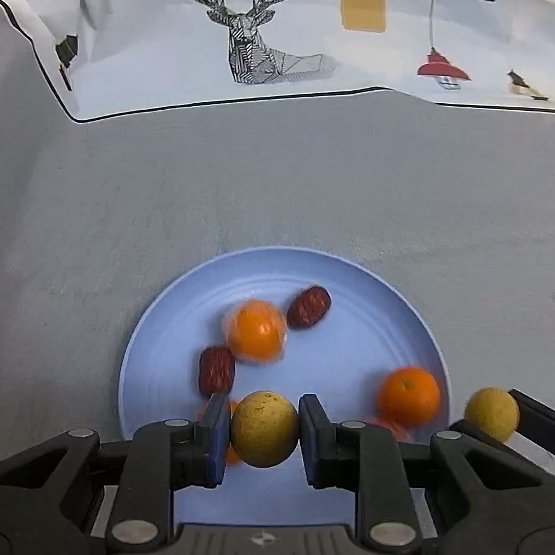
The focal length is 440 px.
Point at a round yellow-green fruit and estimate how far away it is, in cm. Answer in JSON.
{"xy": [263, 429], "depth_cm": 12.6}
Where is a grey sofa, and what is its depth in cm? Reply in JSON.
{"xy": [338, 187], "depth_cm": 36.0}
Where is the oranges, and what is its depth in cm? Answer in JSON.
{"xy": [409, 397], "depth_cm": 24.1}
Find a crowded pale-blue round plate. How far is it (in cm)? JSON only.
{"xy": [368, 293], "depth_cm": 28.9}
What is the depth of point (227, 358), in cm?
25.6
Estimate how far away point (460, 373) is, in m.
0.283
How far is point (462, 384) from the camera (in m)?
0.279
